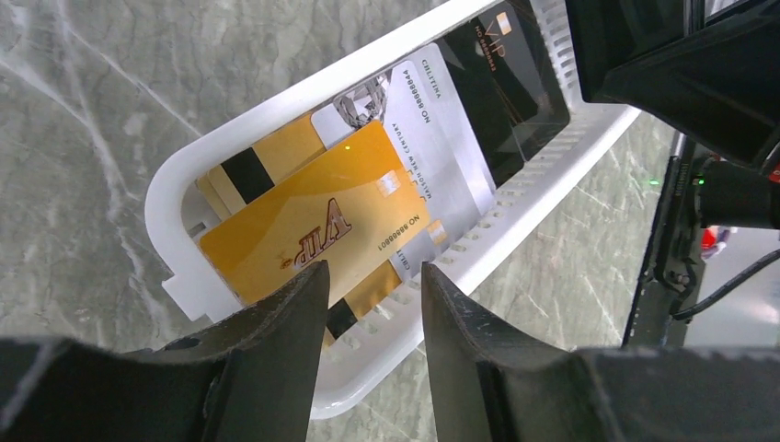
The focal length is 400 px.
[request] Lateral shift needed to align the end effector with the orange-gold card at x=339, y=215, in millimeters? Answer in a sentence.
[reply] The horizontal offset in the image from the tool tip to the orange-gold card at x=339, y=215 is 14 mm left.
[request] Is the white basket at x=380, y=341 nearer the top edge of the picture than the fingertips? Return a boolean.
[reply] False.
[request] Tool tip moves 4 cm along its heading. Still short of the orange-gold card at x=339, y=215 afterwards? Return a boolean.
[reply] false
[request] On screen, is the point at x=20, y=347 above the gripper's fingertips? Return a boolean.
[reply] False.
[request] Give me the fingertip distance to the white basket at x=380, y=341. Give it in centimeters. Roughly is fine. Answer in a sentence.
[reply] Measured at the fingertips, my distance to the white basket at x=380, y=341 is 3 cm.
